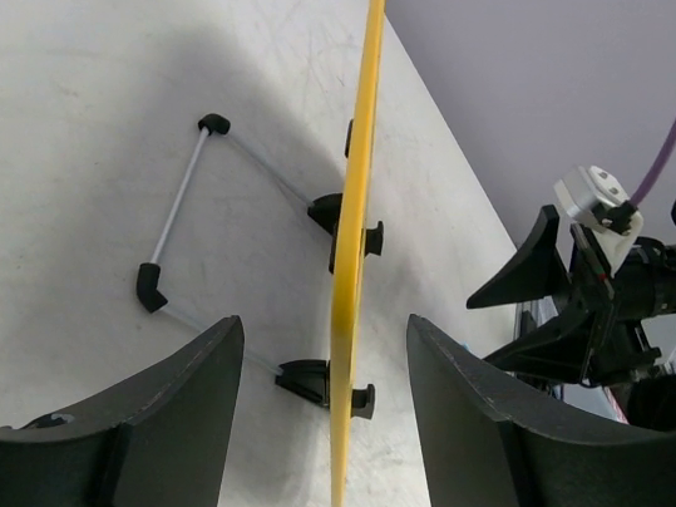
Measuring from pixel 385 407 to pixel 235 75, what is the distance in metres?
0.282

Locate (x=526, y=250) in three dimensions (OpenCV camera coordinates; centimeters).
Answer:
(17.2, -0.3, 45.3)

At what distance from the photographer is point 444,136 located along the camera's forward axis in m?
0.772

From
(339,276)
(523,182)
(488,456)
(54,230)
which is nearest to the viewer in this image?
(488,456)

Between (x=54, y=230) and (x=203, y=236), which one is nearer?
(x=54, y=230)

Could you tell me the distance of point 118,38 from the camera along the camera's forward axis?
0.304 m

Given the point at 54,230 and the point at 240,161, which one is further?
the point at 240,161

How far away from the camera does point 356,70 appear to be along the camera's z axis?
23.10 inches

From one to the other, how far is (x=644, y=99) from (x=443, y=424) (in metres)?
0.842

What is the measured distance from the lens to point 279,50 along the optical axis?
458 mm

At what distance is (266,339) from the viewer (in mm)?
305

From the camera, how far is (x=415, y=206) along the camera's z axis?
57.6 centimetres

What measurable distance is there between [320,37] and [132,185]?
13.73 inches

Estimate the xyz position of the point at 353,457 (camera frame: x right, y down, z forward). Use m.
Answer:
(0.010, 0.137, 0.326)

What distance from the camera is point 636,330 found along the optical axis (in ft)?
1.847

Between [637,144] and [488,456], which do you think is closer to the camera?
[488,456]

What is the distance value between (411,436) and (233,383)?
292 millimetres

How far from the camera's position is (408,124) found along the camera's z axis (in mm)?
659

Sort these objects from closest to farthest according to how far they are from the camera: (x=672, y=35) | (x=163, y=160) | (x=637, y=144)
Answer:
(x=163, y=160) → (x=672, y=35) → (x=637, y=144)

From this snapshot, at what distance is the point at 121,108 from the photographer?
0.285m

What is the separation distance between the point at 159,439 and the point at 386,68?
0.671 metres

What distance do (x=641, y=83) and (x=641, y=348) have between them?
0.426m

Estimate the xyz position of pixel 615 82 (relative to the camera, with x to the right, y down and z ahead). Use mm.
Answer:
(426, -263, 766)
